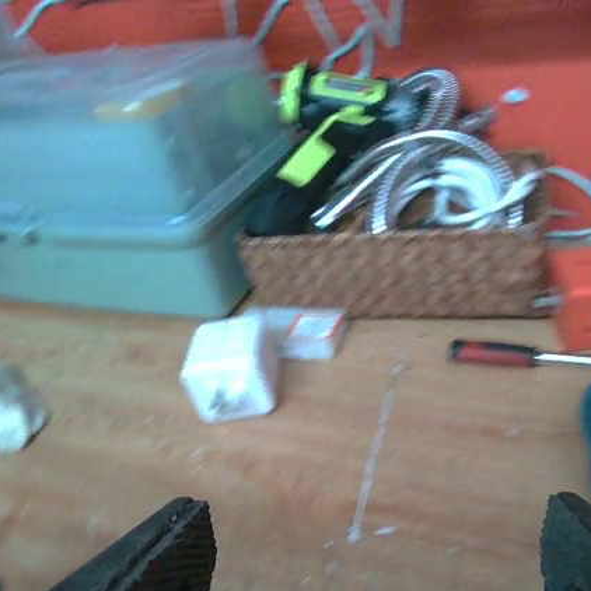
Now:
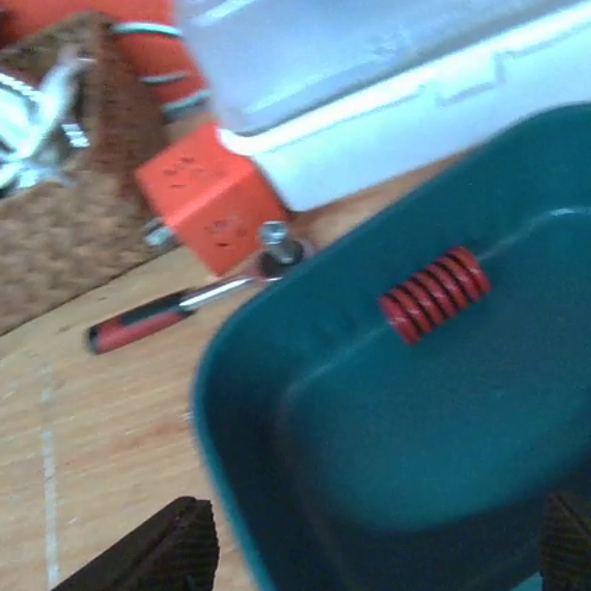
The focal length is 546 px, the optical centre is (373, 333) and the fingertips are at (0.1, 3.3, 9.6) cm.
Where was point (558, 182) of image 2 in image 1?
out of view
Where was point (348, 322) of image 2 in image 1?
out of view
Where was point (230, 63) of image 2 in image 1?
out of view
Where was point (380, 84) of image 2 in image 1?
out of view
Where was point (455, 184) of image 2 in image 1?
out of view
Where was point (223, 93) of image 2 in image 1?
out of view
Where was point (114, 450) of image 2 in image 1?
[441, 428]
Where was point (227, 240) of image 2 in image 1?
out of view
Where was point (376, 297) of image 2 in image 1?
out of view
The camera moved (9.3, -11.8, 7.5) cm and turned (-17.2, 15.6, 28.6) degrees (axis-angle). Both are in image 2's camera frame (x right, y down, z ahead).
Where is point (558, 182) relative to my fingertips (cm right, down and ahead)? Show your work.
Same point in image 1: out of view, so can't triangulate
Depth by eye ≈ 29.0 cm
Right of the camera = (x − centre x) × depth ÷ focal length = (558 − 373) × 29.0 ÷ 546 = 9.8 cm
Down from the camera = (y − centre y) × depth ÷ focal length = (182 − 333) × 29.0 ÷ 546 = -8.0 cm
Offset = (right, down, depth) − fingertips = (9.8, -8.0, 29.0) − (0.1, 3.3, 9.6) = (9.7, -11.3, 19.4) cm
Between the fingers? no
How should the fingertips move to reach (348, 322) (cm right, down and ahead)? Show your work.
Same point in image 1: out of view, so can't triangulate
Depth by eye ≈ 28.9 cm
Right of the camera = (x − centre x) × depth ÷ focal length = (348 − 373) × 28.9 ÷ 546 = -1.3 cm
Down from the camera = (y − centre y) × depth ÷ focal length = (322 − 333) × 28.9 ÷ 546 = -0.6 cm
Offset = (right, down, depth) − fingertips = (-1.3, -0.6, 28.9) − (0.1, 3.3, 9.6) = (-1.4, -3.9, 19.3) cm
Between the fingers? no
